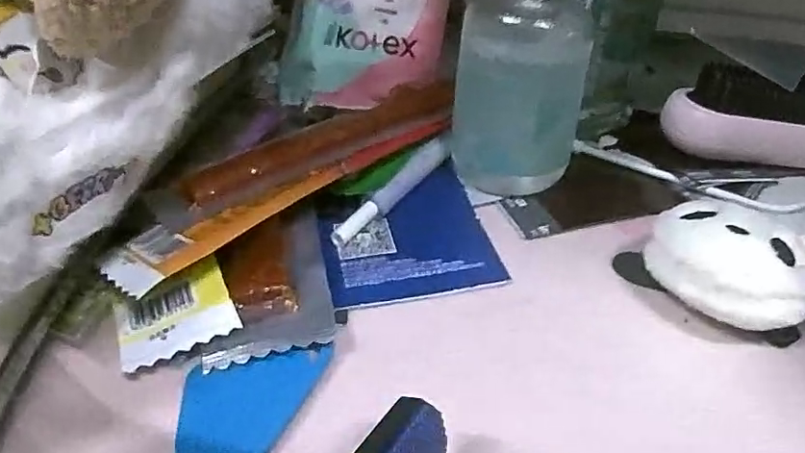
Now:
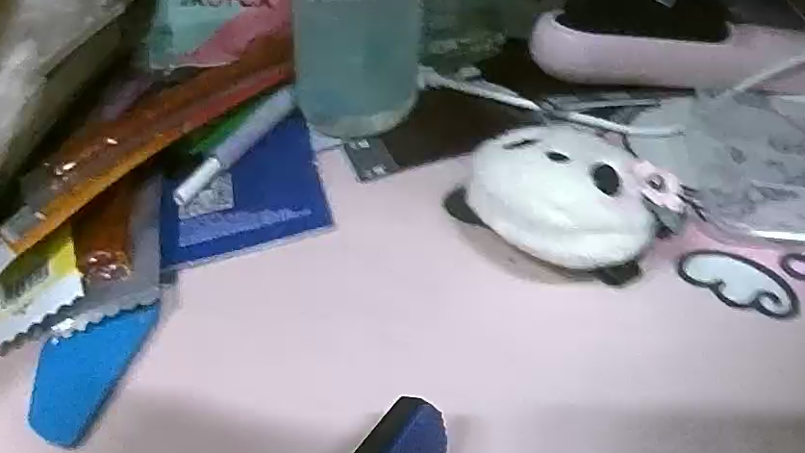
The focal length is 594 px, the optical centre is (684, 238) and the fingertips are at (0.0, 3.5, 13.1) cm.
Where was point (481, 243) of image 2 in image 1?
[654, 304]
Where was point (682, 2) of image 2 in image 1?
[802, 88]
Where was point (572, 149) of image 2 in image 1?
[748, 223]
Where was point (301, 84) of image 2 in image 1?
[464, 138]
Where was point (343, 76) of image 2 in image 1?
[514, 136]
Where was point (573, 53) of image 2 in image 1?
[705, 130]
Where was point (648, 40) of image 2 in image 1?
[770, 122]
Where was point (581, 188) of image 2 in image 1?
[764, 258]
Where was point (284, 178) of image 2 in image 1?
[447, 229]
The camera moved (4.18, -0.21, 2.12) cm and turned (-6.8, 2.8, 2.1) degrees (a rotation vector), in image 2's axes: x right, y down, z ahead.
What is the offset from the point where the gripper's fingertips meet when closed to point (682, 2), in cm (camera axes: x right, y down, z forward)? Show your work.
Same point in image 1: (802, 88)
Lens distortion: small
Without the rotation = (802, 88) rotated by (6.8, -2.8, -2.1) degrees = (769, 8)
Parallax in x = 769 − 682 = 87 px
Pixels from centre = 769 − 684 = 85 px
Depth = (focal length × move right − pixels from centre × move ahead) / parallax = (594 × 4.18 − 85 × 2.12) / 87 = (2482.92 − 180.2) / 87 = 2302.72 / 87 = 26.5 cm
Right of the camera ≈ -0.1 cm
Down from the camera ≈ -11.1 cm
Offset = (right, down, depth) − fingertips = (-0.1, -11.1, 26.5) − (0.0, 3.5, 13.1) = (-0.1, -14.6, 13.4) cm
Between the fingers? no
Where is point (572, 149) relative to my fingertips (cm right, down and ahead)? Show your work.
Same point in image 1: (748, 223)
Lens distortion: small
Without the rotation = (748, 223) rotated by (6.8, -2.8, -2.1) degrees = (717, 150)
Parallax in x = 717 − 572 = 145 px
Pixels from centre = 717 − 684 = 33 px
Depth = (focal length × move right − pixels from centre × move ahead) / parallax = (594 × 4.18 − 33 × 2.12) / 145 = (2482.92 − 69.96) / 145 = 2412.96 / 145 = 16.6 cm
Right of the camera = (x − centre x) × depth / focal length = (572 − 684) × 16.6 / 594 = -3.1 cm
Down from the camera = (y − centre y) × depth / focal length = (149 − 238) × 16.6 / 594 = -2.5 cm
Offset = (right, down, depth) − fingertips = (-3.1, -2.5, 16.6) − (0.0, 3.5, 13.1) = (-3.1, -6.0, 3.5) cm
Between the fingers? no
